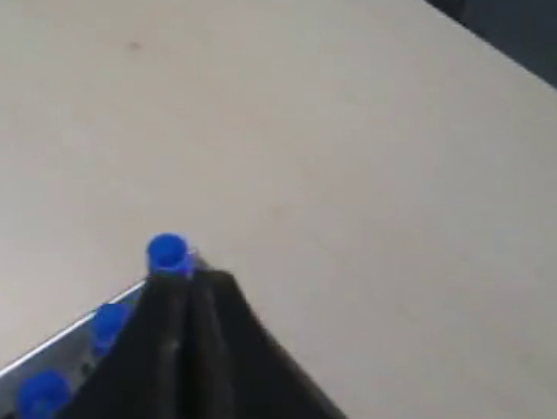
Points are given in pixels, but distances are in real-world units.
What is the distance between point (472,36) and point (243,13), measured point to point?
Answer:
14.7 centimeters
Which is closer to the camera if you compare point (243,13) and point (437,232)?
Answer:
point (437,232)
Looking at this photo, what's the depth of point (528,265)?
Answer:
38.8 centimeters
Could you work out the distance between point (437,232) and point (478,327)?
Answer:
5.1 centimeters
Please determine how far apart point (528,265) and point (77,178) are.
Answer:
22.0 centimeters
